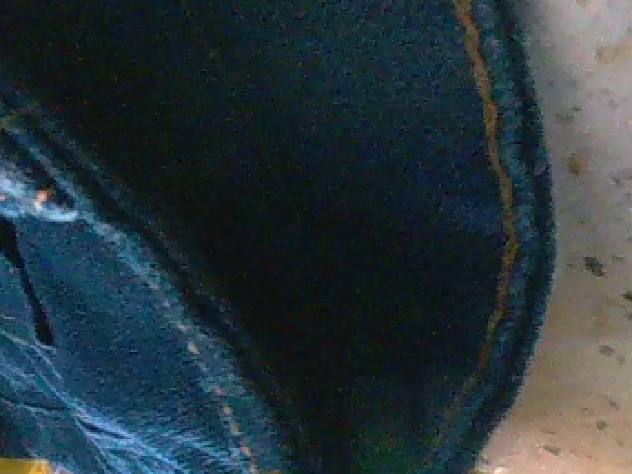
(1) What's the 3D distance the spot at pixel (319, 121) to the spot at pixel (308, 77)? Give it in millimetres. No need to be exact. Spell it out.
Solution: five millimetres
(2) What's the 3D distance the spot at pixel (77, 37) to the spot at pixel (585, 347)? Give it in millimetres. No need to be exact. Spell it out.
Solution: seventy-seven millimetres
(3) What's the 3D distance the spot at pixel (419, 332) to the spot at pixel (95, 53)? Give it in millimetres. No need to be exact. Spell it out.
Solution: fifty-eight millimetres
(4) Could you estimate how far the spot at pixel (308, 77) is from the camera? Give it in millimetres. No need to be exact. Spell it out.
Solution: seventy-six millimetres
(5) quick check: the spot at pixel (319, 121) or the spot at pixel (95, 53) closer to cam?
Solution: the spot at pixel (319, 121)
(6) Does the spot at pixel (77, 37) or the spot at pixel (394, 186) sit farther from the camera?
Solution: the spot at pixel (77, 37)
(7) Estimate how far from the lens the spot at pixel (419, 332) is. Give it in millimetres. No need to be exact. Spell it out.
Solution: ninety millimetres
